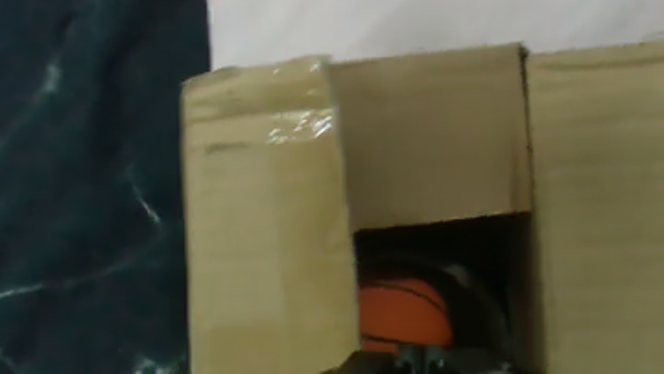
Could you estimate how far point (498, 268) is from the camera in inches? 13.5 inches
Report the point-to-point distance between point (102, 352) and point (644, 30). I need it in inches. 12.0 inches
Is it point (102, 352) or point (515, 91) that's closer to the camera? Point (515, 91)
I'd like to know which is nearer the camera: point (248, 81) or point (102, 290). Point (248, 81)
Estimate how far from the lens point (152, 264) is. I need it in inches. 16.3 inches
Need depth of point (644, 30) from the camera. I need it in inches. 15.8 inches
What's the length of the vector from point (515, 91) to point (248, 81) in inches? 3.4 inches
